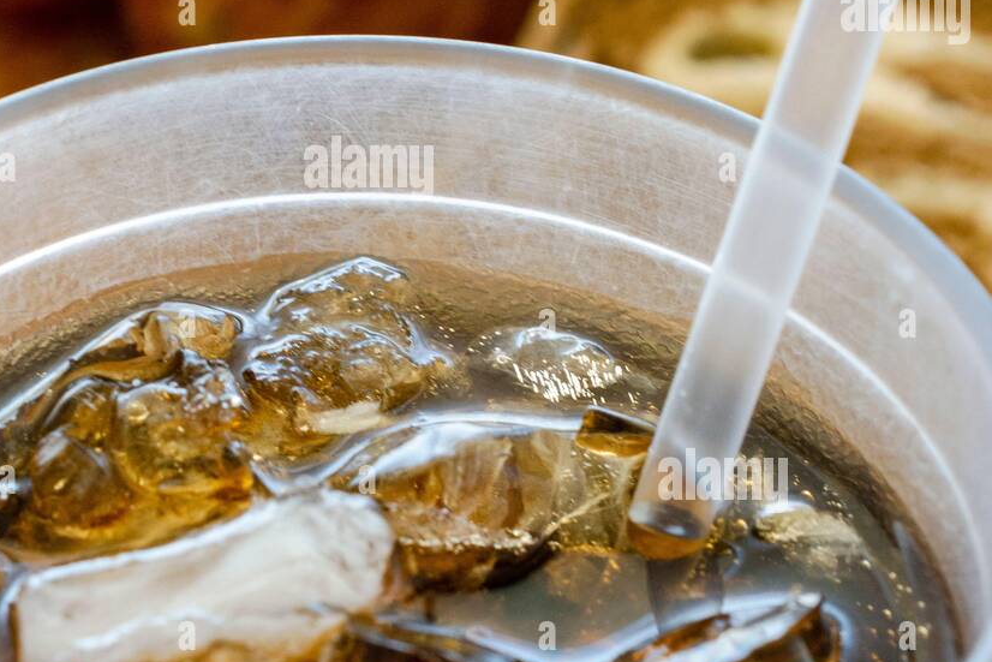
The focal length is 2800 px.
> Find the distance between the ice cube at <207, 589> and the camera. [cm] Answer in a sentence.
The ice cube at <207, 589> is at a depth of 19.5 cm.
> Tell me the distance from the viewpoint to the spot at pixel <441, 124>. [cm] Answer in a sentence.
The depth of the spot at pixel <441, 124> is 21.3 cm.
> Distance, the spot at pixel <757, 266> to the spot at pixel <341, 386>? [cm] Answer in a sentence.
The 3D distance between the spot at pixel <757, 266> and the spot at pixel <341, 386> comes to 3.3 cm.
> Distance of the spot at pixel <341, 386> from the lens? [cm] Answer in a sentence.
Along the camera's viewing axis, the spot at pixel <341, 386> is 20.9 cm out.
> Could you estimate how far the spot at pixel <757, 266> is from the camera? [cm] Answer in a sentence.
Seen from the camera, the spot at pixel <757, 266> lies at a depth of 19.6 cm.
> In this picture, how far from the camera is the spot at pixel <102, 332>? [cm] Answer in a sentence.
The spot at pixel <102, 332> sits 21.3 cm from the camera.
